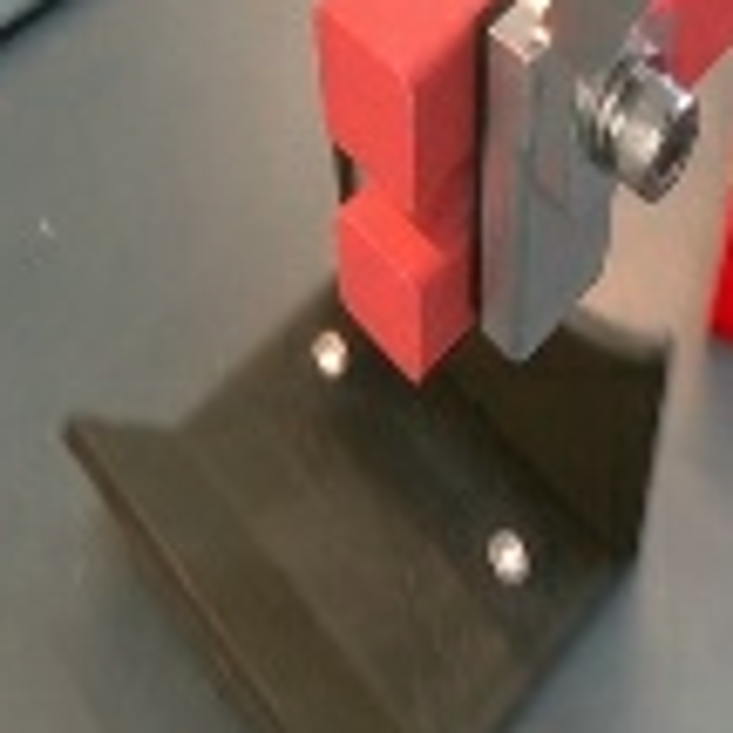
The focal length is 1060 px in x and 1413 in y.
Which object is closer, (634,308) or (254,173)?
(634,308)

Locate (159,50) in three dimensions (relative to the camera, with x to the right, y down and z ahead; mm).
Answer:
(-79, -91, 419)

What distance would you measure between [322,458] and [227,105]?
133 millimetres

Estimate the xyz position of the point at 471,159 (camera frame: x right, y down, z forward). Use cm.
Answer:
(1.3, -1.9, 13.1)

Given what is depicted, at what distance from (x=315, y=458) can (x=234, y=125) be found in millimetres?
123

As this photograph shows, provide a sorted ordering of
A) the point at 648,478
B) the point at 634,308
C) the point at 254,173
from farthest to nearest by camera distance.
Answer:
1. the point at 254,173
2. the point at 634,308
3. the point at 648,478

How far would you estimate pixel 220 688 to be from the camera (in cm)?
29.1

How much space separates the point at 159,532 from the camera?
0.272 m

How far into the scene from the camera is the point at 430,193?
127 millimetres

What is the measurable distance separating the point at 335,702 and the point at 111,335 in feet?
0.452

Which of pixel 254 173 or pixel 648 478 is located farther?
pixel 254 173

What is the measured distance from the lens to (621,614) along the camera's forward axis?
0.945 ft

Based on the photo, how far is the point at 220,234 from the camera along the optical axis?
37.1 centimetres

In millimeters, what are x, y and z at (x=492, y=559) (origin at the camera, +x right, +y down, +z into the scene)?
(35, 40, 288)

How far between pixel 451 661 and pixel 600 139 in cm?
18.1

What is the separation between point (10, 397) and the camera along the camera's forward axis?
345mm

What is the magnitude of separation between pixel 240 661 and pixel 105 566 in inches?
3.01

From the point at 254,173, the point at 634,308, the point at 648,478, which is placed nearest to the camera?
the point at 648,478

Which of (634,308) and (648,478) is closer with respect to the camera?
(648,478)

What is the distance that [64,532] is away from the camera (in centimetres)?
31.9

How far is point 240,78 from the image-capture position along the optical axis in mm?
406

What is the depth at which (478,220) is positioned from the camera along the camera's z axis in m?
0.135

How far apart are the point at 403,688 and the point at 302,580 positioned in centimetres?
3.8
